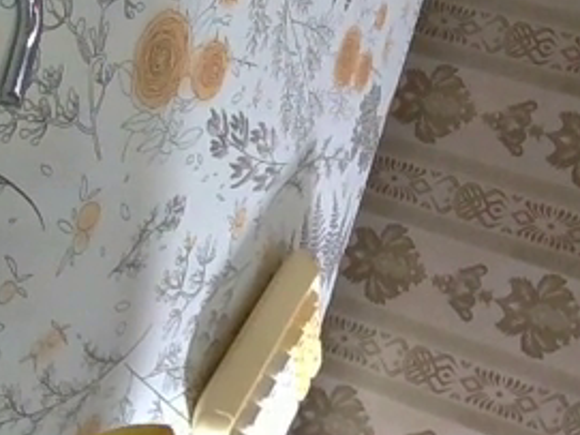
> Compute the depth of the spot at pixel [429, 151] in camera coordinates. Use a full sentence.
The camera is separated from the spot at pixel [429, 151] by 694 millimeters.
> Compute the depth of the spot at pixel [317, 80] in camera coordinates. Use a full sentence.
The camera is separated from the spot at pixel [317, 80] by 484 millimeters.
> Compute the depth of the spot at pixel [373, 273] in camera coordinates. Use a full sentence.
The camera is separated from the spot at pixel [373, 273] by 706 millimeters.
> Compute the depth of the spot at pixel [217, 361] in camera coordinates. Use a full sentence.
The camera is separated from the spot at pixel [217, 361] by 481 millimeters.
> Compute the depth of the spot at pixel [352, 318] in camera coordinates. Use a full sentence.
The camera is separated from the spot at pixel [352, 318] by 710 millimeters.
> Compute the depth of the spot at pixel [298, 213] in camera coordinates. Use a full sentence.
The camera is separated from the spot at pixel [298, 213] by 525 millimeters.
